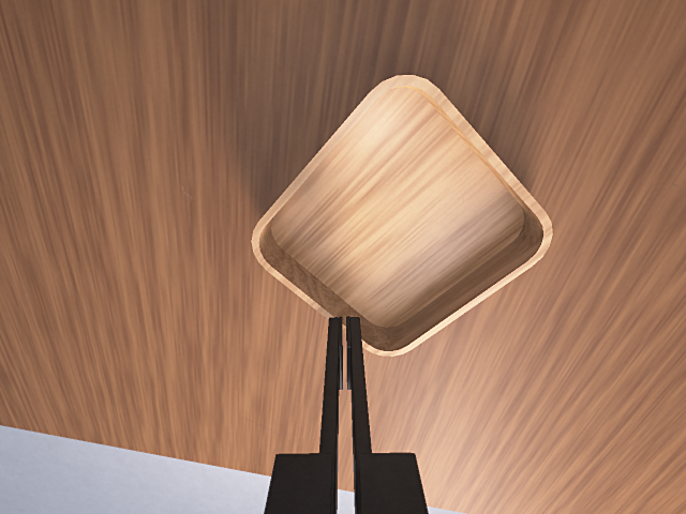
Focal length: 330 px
point (662, 353) to the tray at pixel (402, 220) dist (cm): 16.6
closer: the tray at pixel (402, 220) or point (490, 464): tray at pixel (402, 220)
point (234, 226) camera distance (cm): 16.9
farther one between point (453, 504) and point (393, 335): point (453, 504)
point (675, 123) distance from lens (cm): 13.1
point (662, 353) compared to point (657, 211), nearer: point (657, 211)
dist point (393, 335) to point (453, 504) (cm): 18.6
